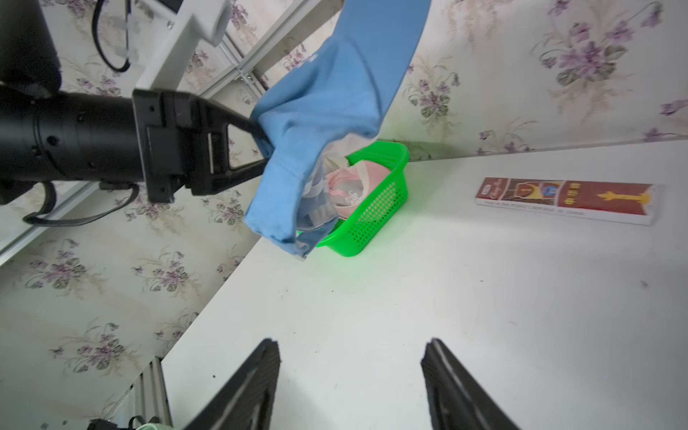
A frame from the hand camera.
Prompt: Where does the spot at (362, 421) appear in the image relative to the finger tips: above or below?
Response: below

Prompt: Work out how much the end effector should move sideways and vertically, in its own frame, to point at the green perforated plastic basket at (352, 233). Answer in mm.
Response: right 8 millimetres / down 147 millimetres

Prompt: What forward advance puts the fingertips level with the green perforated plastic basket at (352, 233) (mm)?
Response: approximately 329 millimetres

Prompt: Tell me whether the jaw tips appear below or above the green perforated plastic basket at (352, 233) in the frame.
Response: below

